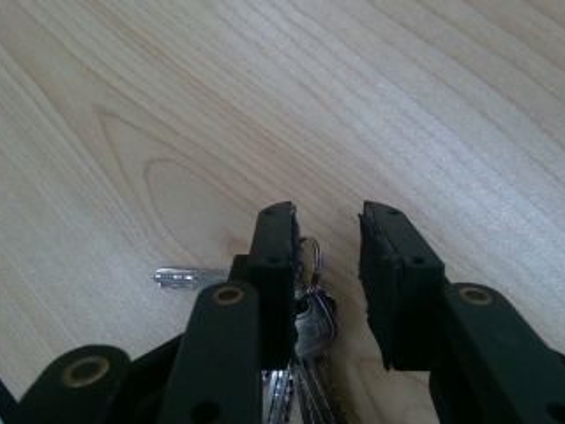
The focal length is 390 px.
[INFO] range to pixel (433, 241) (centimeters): 12
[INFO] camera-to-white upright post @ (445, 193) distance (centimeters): Not in this picture.
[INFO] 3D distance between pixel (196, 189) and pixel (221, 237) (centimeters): 2
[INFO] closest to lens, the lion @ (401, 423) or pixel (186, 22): Lion not found.
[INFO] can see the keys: Yes.
